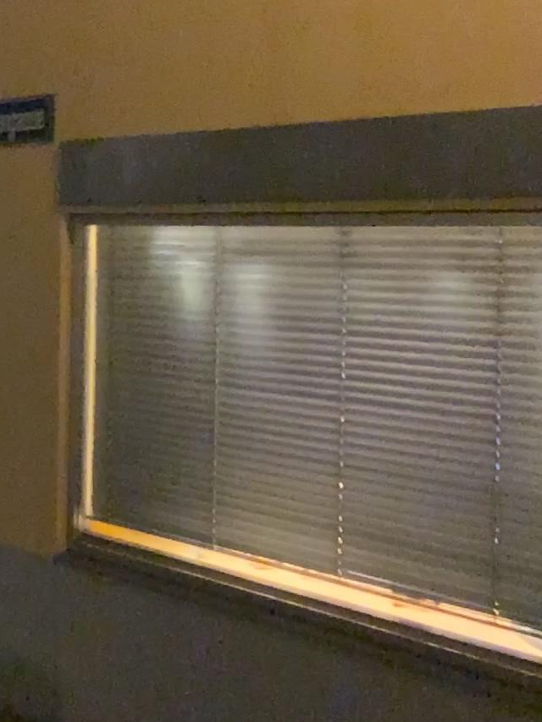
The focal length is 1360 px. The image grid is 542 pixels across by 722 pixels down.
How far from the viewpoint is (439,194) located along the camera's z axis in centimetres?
448

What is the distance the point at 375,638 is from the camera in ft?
15.9

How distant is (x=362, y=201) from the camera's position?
4739 millimetres

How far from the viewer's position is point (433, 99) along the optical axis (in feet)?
14.6

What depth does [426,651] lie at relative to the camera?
466 centimetres
